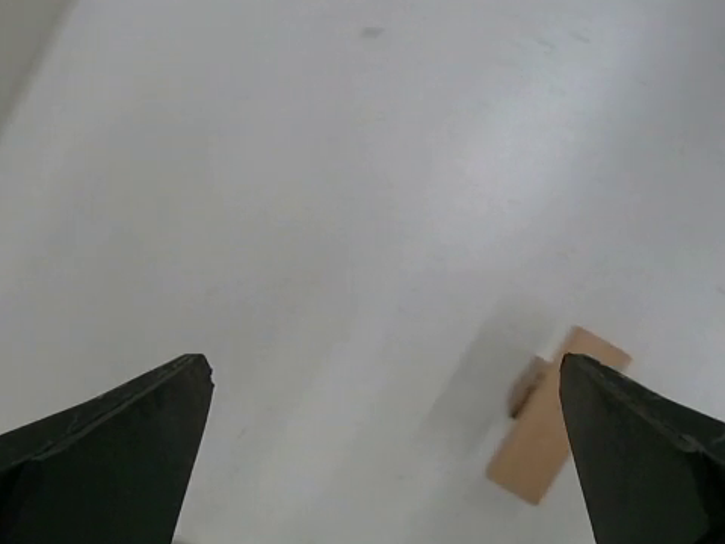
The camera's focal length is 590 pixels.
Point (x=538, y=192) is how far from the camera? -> 34.7 cm
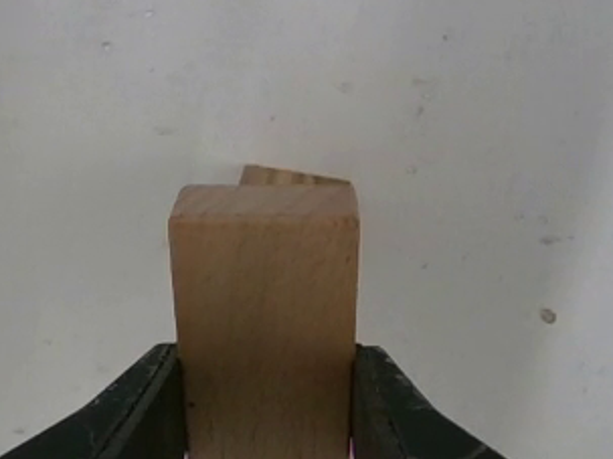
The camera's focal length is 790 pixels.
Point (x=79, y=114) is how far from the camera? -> 21.0 cm
